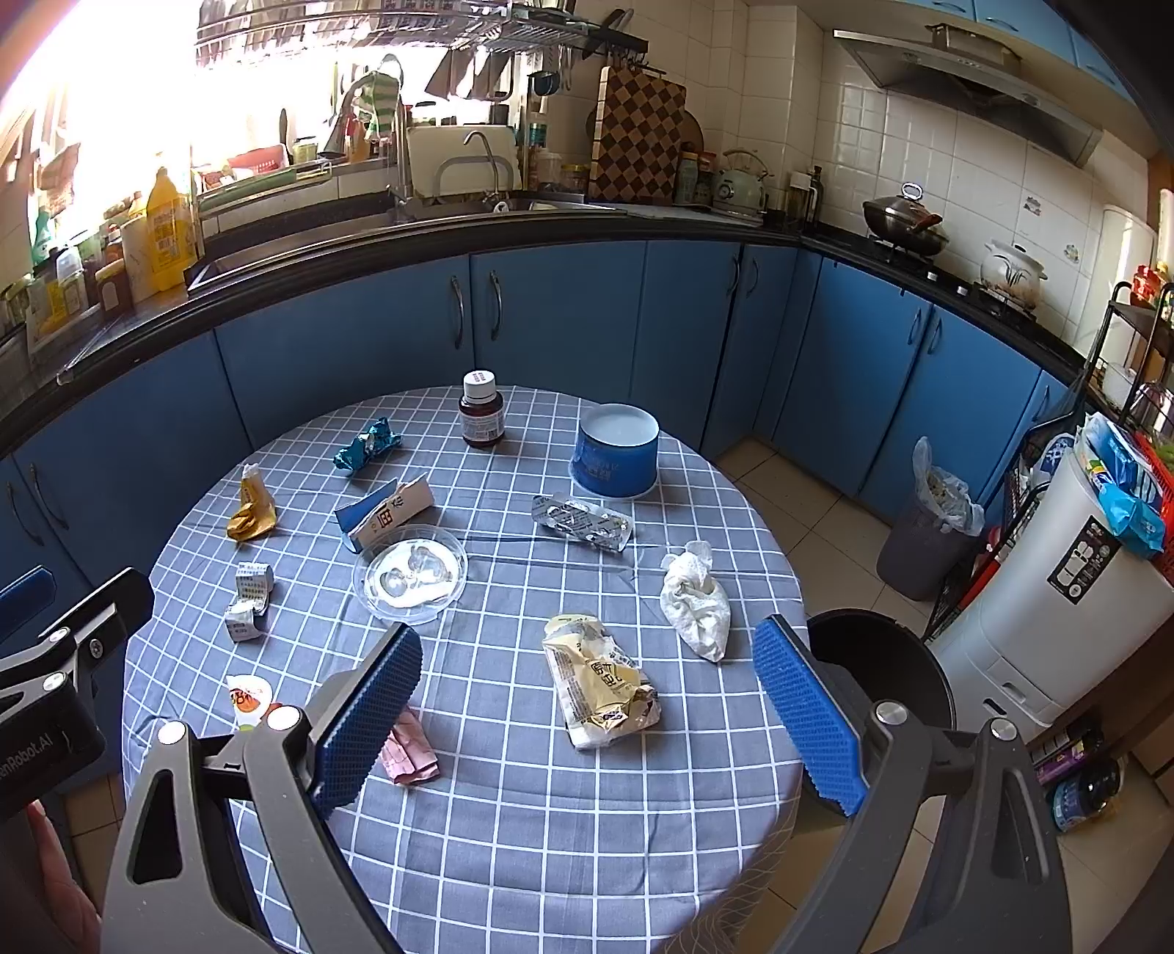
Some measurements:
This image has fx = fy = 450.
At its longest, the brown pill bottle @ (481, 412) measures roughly 7.7 cm.
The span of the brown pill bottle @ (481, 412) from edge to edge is 4.4 cm.
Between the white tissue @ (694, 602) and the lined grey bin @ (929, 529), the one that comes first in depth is the white tissue.
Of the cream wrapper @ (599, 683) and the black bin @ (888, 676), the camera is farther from the black bin.
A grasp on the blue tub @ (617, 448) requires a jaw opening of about 7.2 cm.
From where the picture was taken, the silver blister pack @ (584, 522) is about 33.8 cm away.
